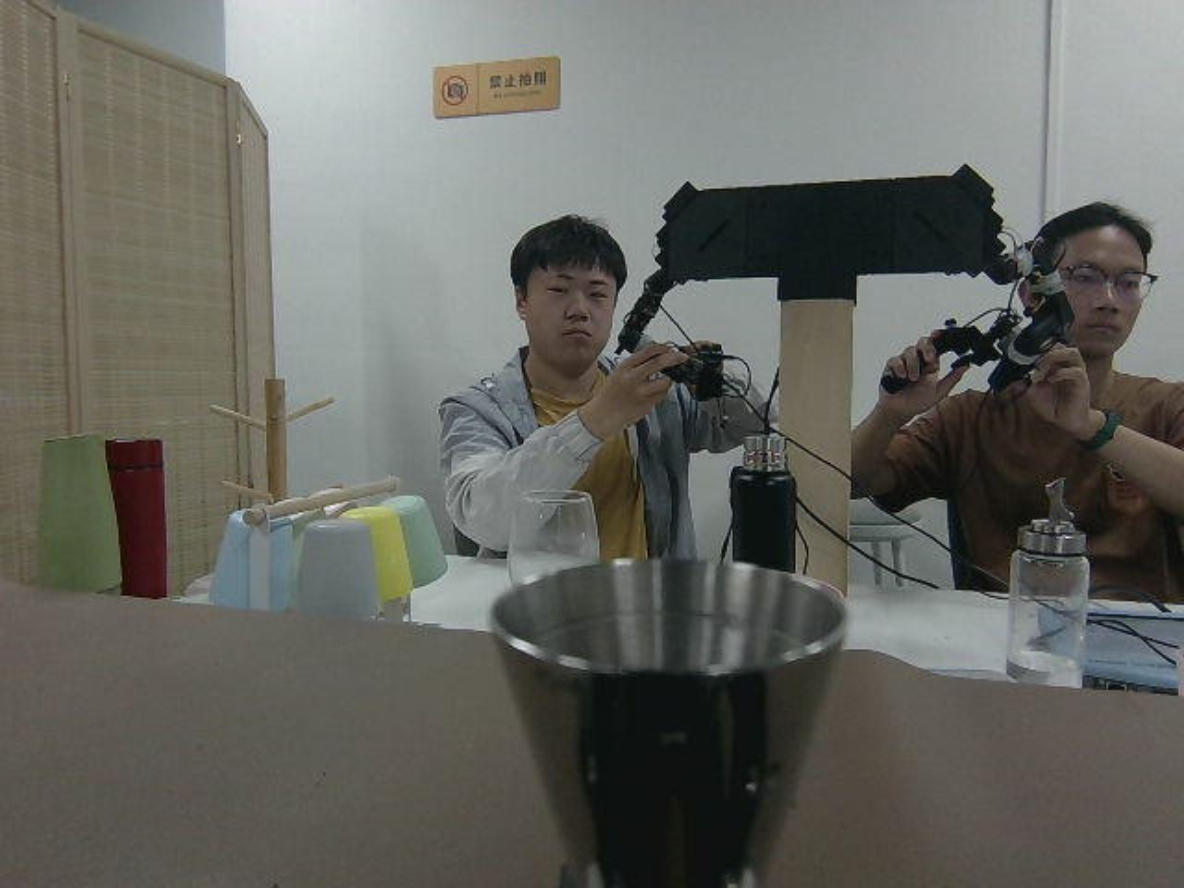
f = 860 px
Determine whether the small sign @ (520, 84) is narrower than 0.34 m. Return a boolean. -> true
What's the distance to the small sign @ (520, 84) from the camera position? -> 2.55 m
